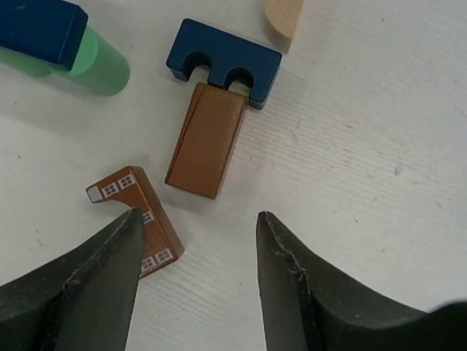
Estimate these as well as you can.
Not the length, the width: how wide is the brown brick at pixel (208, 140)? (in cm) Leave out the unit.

3.1

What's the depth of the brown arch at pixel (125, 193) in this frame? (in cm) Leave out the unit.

25.3

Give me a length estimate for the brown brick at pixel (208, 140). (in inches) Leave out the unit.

2.3

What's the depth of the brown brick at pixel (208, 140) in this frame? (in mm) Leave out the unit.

250

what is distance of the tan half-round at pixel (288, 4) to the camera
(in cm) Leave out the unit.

24.8

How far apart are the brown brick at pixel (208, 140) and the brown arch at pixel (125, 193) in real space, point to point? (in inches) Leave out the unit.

2.2

